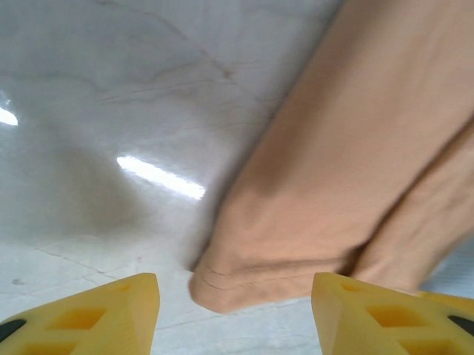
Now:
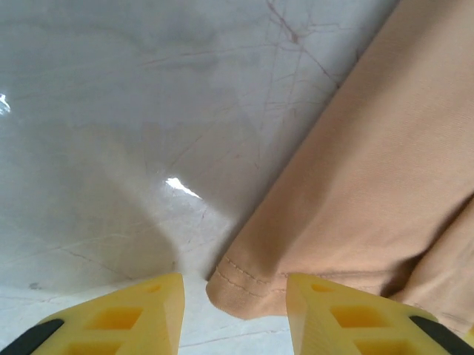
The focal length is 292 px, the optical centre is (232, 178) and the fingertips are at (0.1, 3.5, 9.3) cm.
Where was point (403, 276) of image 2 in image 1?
[352, 263]
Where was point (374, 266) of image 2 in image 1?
[324, 255]
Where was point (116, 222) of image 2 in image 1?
[87, 226]
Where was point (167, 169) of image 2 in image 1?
[129, 180]
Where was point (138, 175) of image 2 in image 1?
[104, 186]
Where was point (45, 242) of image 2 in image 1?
[24, 244]
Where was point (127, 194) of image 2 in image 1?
[96, 202]
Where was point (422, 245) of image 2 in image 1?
[365, 236]
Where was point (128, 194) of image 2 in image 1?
[96, 202]
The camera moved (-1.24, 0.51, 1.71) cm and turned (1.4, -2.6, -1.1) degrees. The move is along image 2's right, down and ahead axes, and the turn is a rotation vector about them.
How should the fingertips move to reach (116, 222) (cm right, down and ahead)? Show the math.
In image 1: (87, 226)
Lens distortion: small, but the shift is too small to rely on once the turn is undone
Depth by eye: about 8.1 cm
Right of the camera = (x - centre x) * depth / focal length = (116 - 232) * 8.1 / 292 = -3.2 cm
Down from the camera = (y - centre y) * depth / focal length = (222 - 178) * 8.1 / 292 = 1.2 cm
Offset = (right, down, depth) - fingertips = (-3.2, 1.2, 8.1) - (0.1, 3.5, 9.3) = (-3.3, -2.3, -1.2) cm
Between the fingers? no
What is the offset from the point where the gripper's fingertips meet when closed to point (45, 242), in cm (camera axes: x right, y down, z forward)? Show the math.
In image 1: (24, 244)
Lens distortion: small
Without the rotation = (24, 244) rotated by (-1.4, 2.6, 1.1) degrees = (41, 246)
Disparity in x = 41 - 45 = -4 px, too small to triangulate
Depth by eye: about 7.7 cm
Right of the camera = (x - centre x) * depth / focal length = (45 - 232) * 7.7 / 292 = -4.9 cm
Down from the camera = (y - centre y) * depth / focal length = (242 - 178) * 7.7 / 292 = 1.7 cm
Offset = (right, down, depth) - fingertips = (-4.9, 1.7, 7.7) - (0.1, 3.5, 9.3) = (-5.0, -1.8, -1.6) cm
Between the fingers? no
